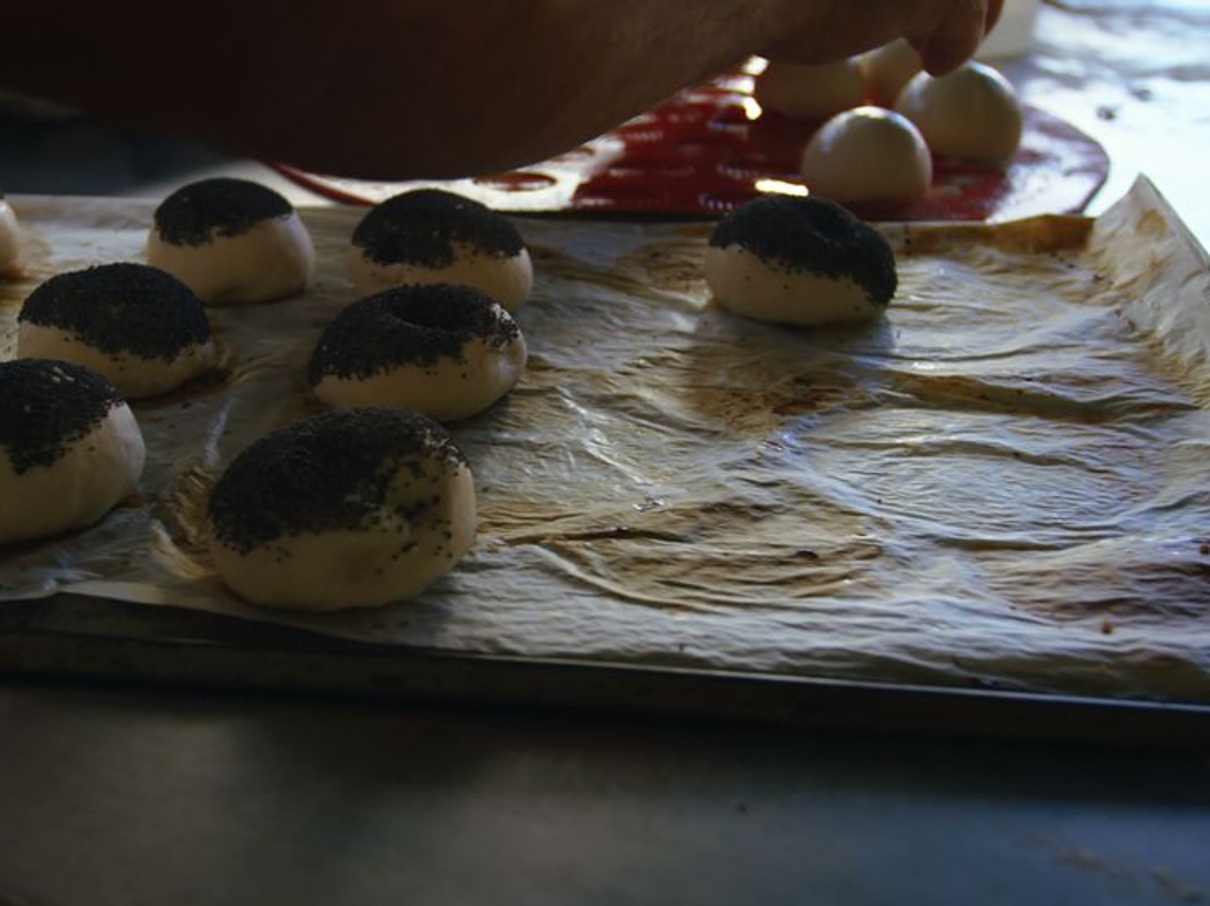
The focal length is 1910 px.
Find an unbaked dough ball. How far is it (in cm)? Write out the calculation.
Pixel: (344, 511)
Endpoints: (214, 541), (473, 482)
Size in the image = √((473 − 214)² + (541 − 482)²) = 266 px
Real size ≈ 7.9 cm
Depth = focal length × real size / size in the image = 1910 × 7.9 / 266 = 56.7 cm
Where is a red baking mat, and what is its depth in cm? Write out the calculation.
Pixel: (747, 165)
Endpoints: (287, 173), (1106, 165)
Size in the image = √((1106 − 287)² + (173 − 165)²) = 819 px
Real size ≈ 41.4 cm
Depth = focal length × real size / size in the image = 1910 × 41.4 / 819 = 96.5 cm
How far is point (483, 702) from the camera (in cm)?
53.6
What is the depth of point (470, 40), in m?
0.505
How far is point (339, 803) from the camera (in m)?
0.498
